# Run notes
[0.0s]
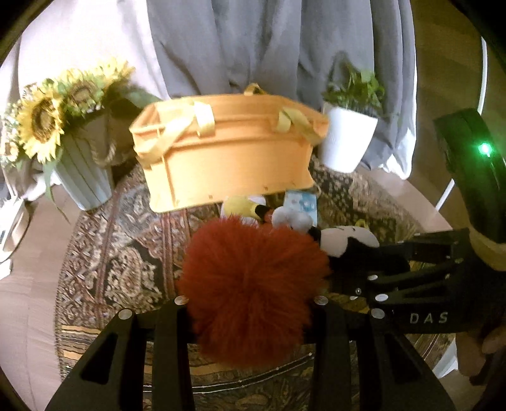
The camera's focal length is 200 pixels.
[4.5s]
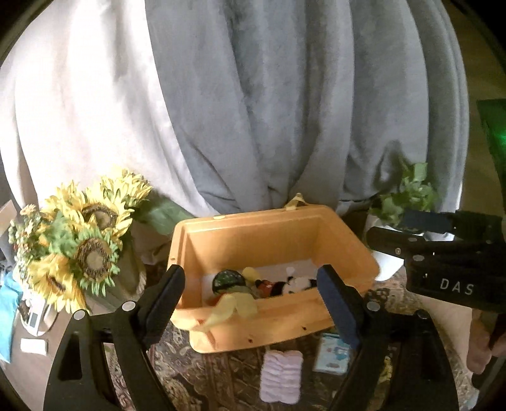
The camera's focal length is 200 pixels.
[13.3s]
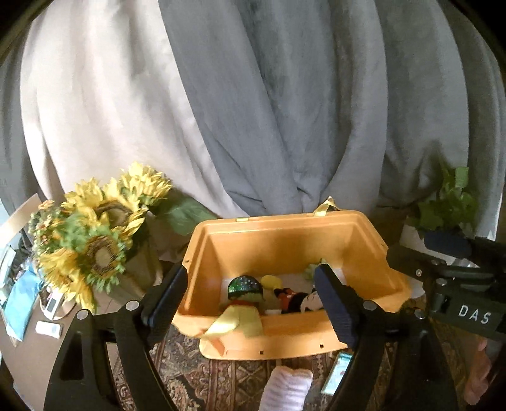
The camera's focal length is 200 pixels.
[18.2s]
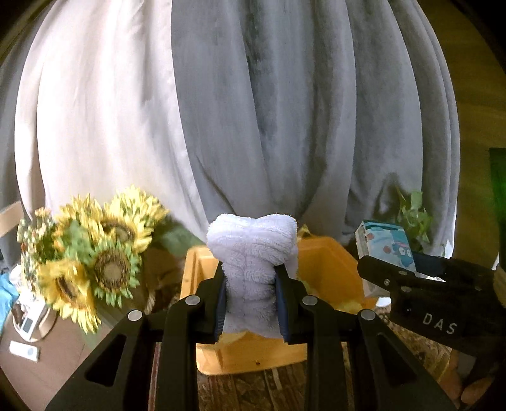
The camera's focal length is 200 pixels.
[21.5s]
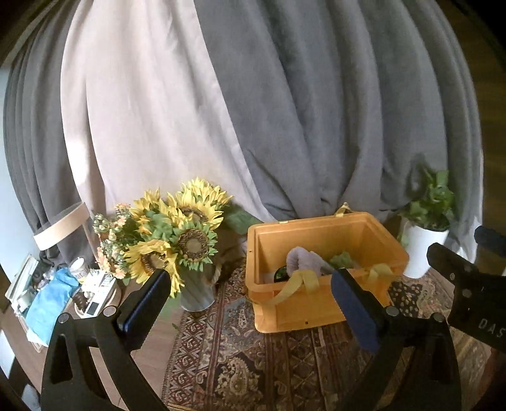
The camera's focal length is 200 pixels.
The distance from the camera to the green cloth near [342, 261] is 41 cm.
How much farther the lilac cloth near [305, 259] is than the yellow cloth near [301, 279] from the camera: 9 cm.
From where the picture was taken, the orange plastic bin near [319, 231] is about 42 cm away.
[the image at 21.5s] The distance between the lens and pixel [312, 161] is 40 cm.
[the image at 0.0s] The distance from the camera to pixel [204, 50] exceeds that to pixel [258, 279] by 22 cm.
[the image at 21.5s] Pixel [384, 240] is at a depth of 32 cm.
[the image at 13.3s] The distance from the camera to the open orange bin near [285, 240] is 33 cm.
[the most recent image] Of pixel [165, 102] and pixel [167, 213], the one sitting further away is pixel [165, 102].
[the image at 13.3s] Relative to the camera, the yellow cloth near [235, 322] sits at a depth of 17 cm.
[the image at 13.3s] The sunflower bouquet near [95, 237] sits 17 cm from the camera.
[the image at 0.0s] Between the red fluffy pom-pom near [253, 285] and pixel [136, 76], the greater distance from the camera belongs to pixel [136, 76].
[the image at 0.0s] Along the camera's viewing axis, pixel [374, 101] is 30 cm out.
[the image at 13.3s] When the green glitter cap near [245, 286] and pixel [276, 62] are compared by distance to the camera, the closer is pixel [276, 62].
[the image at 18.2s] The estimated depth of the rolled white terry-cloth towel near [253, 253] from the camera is 11 cm.
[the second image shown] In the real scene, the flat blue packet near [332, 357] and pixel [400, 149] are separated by 41 cm, point to point.
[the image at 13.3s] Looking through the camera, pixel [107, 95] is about 22 cm away.
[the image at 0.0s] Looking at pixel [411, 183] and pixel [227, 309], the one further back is pixel [411, 183].
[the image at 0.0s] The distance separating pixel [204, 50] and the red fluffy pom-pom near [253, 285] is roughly 43 cm.
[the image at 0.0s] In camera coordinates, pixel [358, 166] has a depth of 47 cm.
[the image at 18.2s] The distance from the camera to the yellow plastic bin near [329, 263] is 37 cm.
